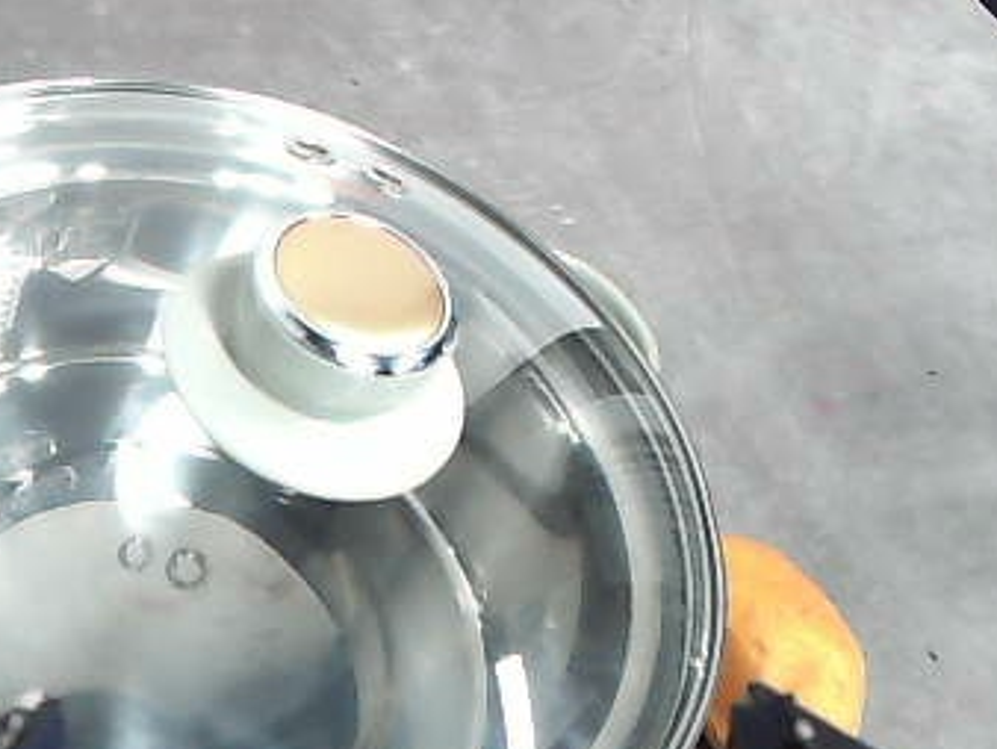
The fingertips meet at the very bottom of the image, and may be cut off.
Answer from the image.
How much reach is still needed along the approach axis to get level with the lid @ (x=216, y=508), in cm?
28.5 centimeters
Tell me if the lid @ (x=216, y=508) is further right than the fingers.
nope
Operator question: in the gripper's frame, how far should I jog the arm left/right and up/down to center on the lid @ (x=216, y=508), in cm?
5.9 centimeters to the left / 9.3 centimeters down
